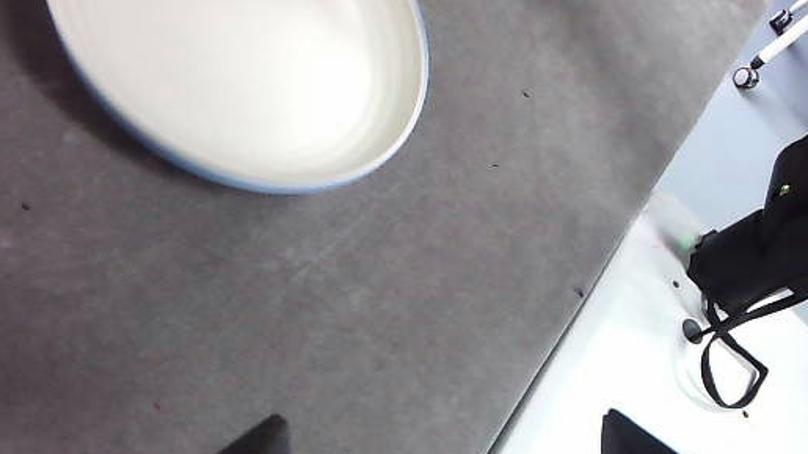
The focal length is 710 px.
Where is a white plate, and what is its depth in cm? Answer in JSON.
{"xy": [253, 41], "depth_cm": 42.7}
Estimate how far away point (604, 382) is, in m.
0.465
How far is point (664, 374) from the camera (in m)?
0.496
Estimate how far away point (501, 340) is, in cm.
43.7
